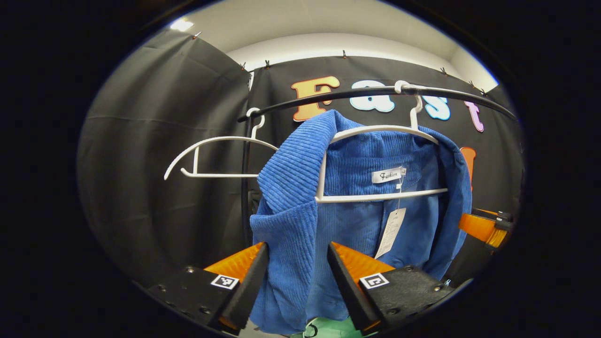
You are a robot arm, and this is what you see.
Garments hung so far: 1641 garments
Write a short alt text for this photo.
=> A wide-angle view from a gripper facing a blue garment on a white hanger, with colourful letters on a black backdrop behind it.
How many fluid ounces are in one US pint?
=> There are 16 US fluid ounces in one US pint.
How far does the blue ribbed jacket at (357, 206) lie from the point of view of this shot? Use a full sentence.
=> The blue ribbed jacket at (357, 206) has a depth from the camera of 166 millimeters.
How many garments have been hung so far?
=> So far, 1641 garments have been hung.
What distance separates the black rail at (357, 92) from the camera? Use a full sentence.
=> The black rail at (357, 92) has a depth from the camera of 209 millimeters.
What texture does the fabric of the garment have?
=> The fabric has a ribbed texture, like corduroy.
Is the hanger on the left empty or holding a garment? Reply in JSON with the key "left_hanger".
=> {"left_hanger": "empty"}
